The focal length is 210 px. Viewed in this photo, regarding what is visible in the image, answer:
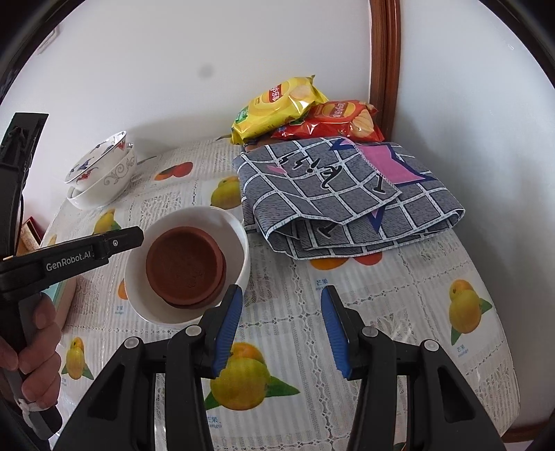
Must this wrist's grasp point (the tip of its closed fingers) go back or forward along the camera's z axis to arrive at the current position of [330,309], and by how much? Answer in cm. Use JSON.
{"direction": "back", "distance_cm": 3.5}

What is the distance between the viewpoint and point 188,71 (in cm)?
32.8

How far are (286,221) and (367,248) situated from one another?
0.334 ft

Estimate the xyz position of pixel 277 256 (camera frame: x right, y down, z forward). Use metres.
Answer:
(-0.005, 0.021, 0.228)

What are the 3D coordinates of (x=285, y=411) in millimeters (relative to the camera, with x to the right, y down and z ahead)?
(3, 144, 133)

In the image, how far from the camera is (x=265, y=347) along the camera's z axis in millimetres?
172

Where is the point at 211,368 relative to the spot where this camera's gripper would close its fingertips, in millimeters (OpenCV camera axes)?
(-26, 10, -67)

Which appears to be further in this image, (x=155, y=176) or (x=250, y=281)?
(x=155, y=176)

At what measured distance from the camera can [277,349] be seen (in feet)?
0.559

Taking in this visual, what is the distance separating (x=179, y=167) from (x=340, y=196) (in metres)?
0.317

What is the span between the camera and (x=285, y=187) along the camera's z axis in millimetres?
223

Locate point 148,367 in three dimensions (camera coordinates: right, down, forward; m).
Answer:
(-0.052, 0.051, 0.060)

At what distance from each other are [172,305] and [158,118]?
0.452 metres

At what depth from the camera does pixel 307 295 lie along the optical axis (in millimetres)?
201

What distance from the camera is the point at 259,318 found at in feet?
0.622

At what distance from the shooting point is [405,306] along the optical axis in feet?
0.587

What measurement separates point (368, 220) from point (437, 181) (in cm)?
12.5

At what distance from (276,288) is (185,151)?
0.383 metres

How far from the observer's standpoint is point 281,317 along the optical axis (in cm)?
18.9

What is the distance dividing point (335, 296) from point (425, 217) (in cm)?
17.6

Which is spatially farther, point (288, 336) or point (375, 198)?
point (375, 198)

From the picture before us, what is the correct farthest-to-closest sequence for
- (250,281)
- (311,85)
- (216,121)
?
(216,121)
(311,85)
(250,281)

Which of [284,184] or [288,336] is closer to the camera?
[288,336]

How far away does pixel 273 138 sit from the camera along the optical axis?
1.246 feet

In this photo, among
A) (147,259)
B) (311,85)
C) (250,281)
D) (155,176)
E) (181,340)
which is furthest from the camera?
(155,176)

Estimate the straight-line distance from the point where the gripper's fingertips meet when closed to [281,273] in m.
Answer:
0.087

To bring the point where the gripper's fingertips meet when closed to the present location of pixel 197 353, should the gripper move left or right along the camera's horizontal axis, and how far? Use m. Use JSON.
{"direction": "left", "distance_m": 0.033}
